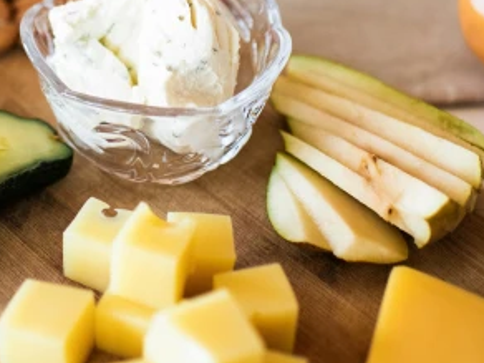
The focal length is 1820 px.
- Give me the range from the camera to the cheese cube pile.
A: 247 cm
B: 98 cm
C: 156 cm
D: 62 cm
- D: 62 cm
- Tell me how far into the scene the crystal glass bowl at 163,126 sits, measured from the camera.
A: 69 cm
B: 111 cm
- A: 69 cm
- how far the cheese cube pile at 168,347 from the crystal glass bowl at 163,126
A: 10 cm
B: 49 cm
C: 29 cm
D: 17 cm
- A: 10 cm
